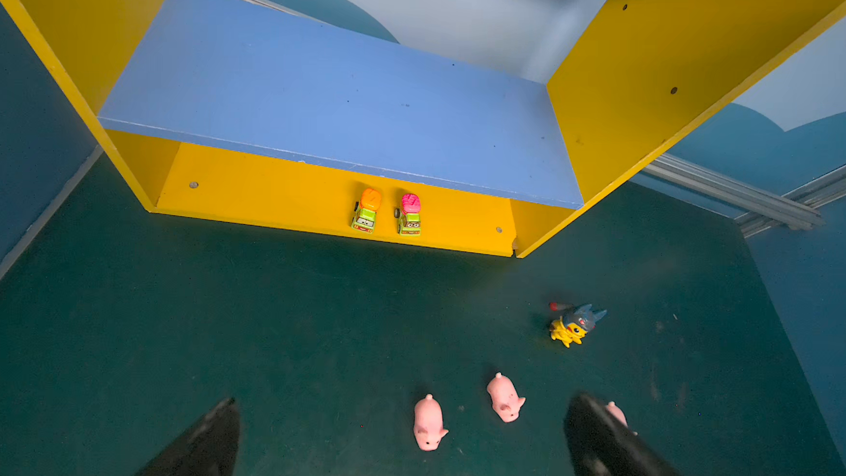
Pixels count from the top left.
How far from the tips of my gripper is the plastic toys at (409, 215)? [metres]
=> 0.337
